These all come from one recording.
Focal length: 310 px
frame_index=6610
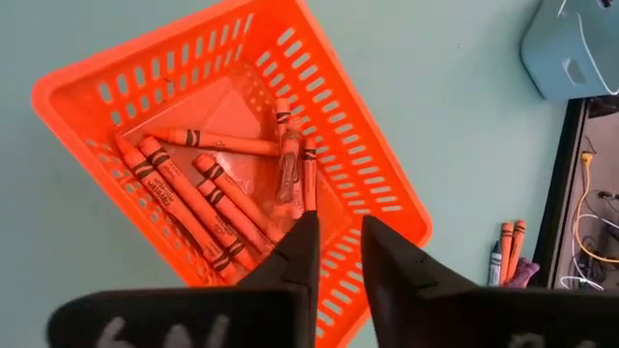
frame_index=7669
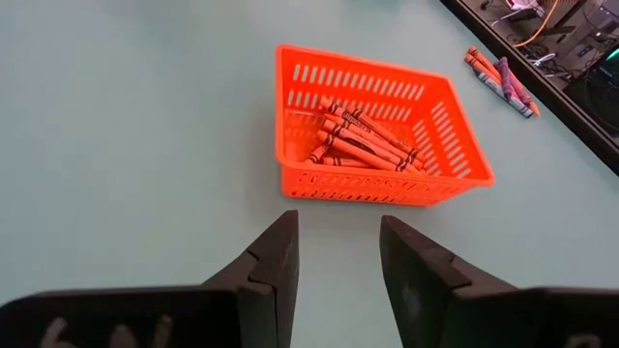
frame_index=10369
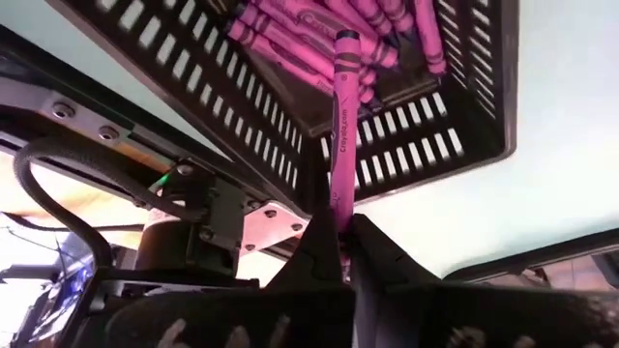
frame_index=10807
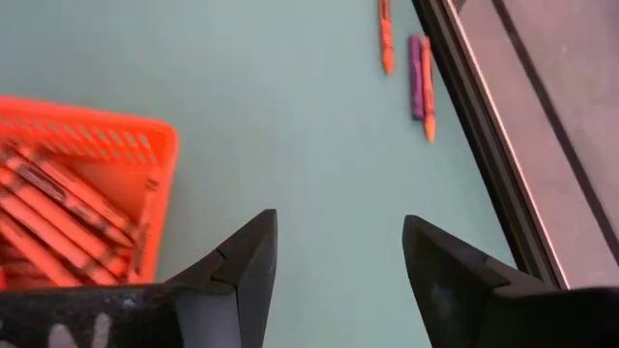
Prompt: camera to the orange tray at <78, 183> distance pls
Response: 17.4 cm

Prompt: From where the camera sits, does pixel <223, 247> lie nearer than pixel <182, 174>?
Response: yep

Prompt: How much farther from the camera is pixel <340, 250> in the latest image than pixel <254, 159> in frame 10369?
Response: 7.3 cm

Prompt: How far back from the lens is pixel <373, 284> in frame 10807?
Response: 21.6 cm

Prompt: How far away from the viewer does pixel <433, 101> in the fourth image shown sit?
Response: 26.2 cm

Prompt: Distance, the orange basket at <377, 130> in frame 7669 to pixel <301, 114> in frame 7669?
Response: 6.7 cm

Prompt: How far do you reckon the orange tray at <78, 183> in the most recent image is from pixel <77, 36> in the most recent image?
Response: 10.3 cm

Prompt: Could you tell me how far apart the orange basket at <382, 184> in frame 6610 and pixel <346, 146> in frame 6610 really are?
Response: 2.9 cm

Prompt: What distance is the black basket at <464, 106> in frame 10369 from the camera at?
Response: 15.2 cm

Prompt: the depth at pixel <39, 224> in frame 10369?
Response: 24.2 cm

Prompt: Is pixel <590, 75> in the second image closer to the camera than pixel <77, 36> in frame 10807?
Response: nope

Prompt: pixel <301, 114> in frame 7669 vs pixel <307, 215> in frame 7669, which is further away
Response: pixel <301, 114> in frame 7669

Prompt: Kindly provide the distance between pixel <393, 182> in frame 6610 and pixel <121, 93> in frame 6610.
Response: 13.4 cm

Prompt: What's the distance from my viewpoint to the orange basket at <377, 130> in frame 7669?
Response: 26.8 cm

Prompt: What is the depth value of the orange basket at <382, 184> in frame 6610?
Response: 17.8 cm

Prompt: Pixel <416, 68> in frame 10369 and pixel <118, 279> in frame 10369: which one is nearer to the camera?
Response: pixel <118, 279> in frame 10369

